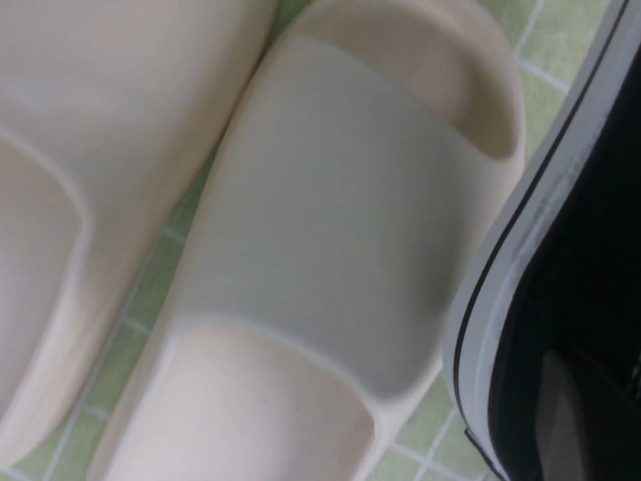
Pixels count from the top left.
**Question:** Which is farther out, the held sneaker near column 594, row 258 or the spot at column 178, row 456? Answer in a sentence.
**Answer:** The farther one is the spot at column 178, row 456.

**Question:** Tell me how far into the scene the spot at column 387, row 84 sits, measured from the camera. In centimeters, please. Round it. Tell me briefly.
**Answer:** Somewhere near 20 cm.

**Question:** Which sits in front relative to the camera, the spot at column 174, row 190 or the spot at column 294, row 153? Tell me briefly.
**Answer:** Looks like the spot at column 294, row 153.

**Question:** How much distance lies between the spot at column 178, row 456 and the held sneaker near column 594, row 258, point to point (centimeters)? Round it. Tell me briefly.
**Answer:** Around 19 cm.

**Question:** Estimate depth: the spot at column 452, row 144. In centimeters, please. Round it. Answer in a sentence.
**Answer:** The camera is 20 cm from the spot at column 452, row 144.

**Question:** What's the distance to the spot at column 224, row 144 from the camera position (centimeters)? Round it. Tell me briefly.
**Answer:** Estimated at 20 cm.

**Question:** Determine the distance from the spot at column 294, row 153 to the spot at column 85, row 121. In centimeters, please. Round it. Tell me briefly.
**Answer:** Somewhere around 6 cm.

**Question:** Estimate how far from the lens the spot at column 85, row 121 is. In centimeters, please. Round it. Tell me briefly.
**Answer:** 17 cm.

